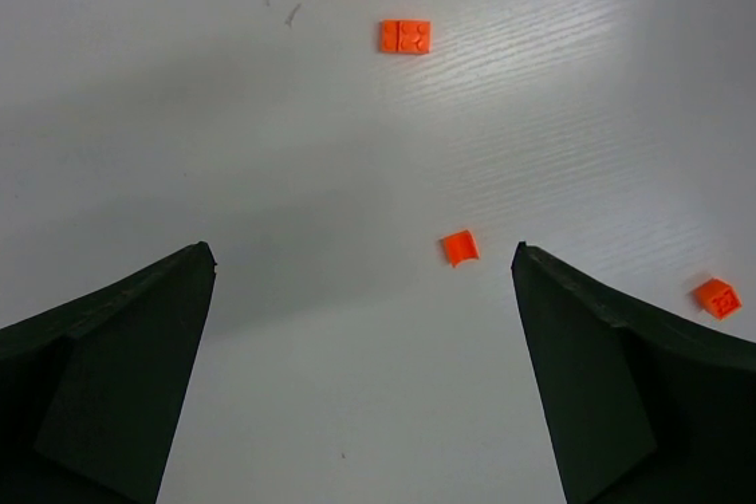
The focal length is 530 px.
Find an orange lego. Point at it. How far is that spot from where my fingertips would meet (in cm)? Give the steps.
Where the fingertips would meet: pixel (360, 256), depth ~ 14.9 cm
Orange lego: pixel (717, 296), depth ~ 30.7 cm
Ahead = object depth - fingertip depth = 30.7 - 14.9 = 15.8 cm
Right of the fingertips ~ 20.3 cm
Down from the fingertips ~ 4.4 cm
Distance = sqrt(ahead**2 + right**2 + down**2) = sqrt(15.8**2 + 20.3**2 + 4.4**2) = 26.1 cm
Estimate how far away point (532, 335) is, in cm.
13.2
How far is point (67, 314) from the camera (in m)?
0.093
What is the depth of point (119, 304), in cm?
9.8
